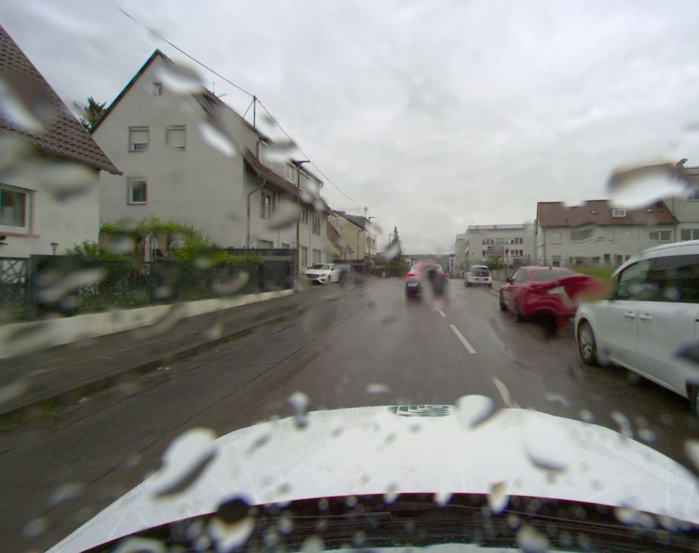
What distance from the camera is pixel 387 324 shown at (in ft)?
31.5

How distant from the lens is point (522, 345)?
8.64 meters

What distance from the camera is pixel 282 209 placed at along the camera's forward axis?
26.5m

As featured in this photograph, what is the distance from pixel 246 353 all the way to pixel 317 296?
10.2 meters

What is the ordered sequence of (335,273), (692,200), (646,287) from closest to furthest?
(646,287) < (335,273) < (692,200)

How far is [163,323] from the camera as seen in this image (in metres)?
10.1

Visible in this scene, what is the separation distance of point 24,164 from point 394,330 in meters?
10.6

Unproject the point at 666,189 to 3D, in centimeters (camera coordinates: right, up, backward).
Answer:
(4215, 1129, -4417)

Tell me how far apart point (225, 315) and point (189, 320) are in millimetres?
1069

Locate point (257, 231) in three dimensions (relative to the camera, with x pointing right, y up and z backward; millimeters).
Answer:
(-5053, 2552, -23000)

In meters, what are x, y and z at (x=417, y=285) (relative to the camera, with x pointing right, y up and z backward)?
(3.02, -0.38, -16.31)

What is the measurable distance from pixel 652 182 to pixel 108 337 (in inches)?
2447

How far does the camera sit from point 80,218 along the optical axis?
1310 cm

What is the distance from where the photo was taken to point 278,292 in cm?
1681

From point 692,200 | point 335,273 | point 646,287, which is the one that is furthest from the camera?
point 692,200

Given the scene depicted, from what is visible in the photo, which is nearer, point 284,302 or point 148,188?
point 284,302

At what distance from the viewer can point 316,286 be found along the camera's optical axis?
24.0 metres

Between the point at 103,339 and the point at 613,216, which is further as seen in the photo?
the point at 613,216

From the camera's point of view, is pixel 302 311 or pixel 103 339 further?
pixel 302 311

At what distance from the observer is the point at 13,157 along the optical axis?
1119cm

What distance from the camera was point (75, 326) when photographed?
7988mm

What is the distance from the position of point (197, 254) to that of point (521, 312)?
10.9 m

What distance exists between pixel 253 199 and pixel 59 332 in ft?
51.5
